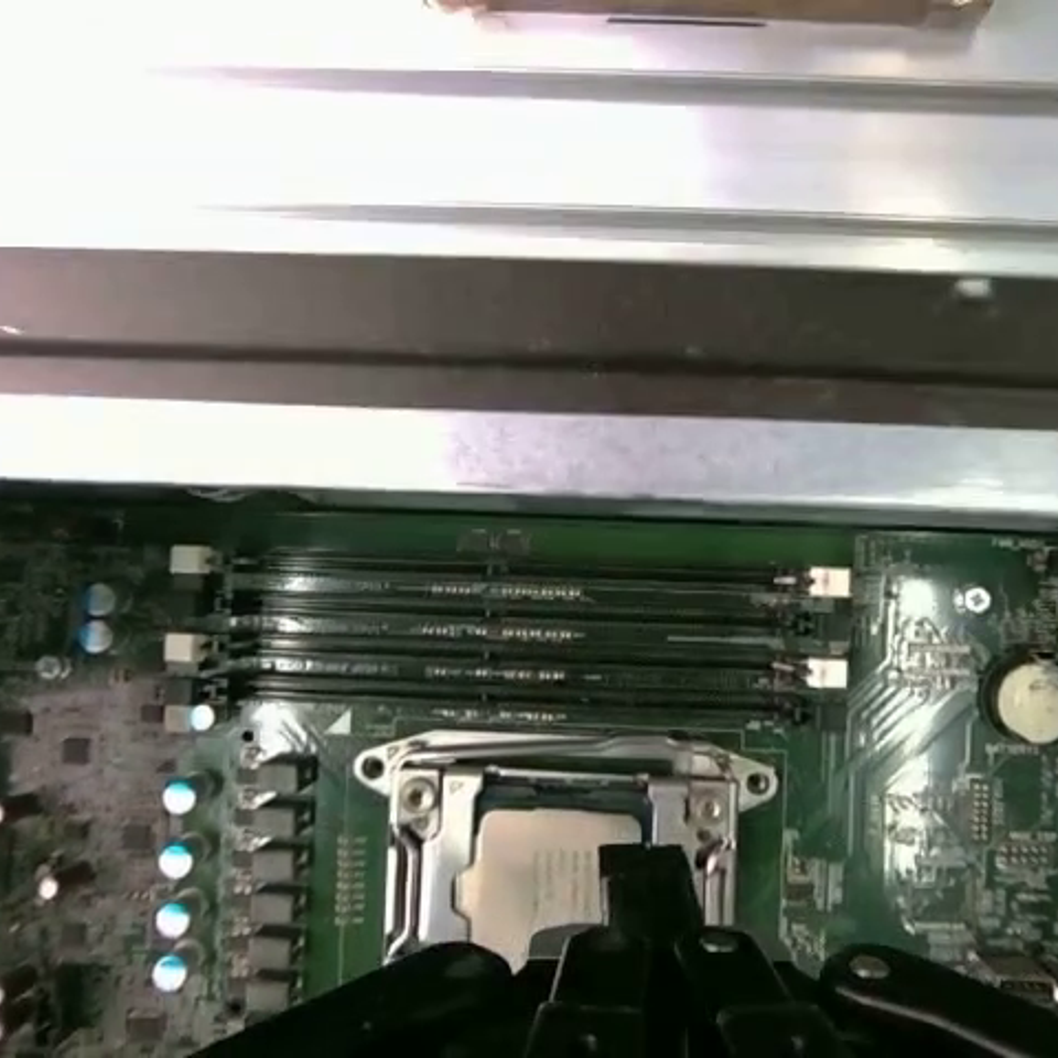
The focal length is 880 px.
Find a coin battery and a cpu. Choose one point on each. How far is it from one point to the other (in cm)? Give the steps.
Coin battery: pixel (1037, 697), depth: about 20.8 cm
Cpu: pixel (521, 884), depth: about 20.5 cm
Gap in the image plane: about 13.0 cm
Depth gap = 20.8 - 20.5 = 0.3 cm
Total distance = sqrt(gap in the image plane^2 + depth gap^2) = sqrt(13.0^2 + 0.3^2) = 13.0 cm
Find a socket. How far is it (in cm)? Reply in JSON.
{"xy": [424, 827], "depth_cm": 21.1}
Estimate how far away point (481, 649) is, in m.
0.214
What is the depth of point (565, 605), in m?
0.214
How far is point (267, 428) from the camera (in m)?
0.067
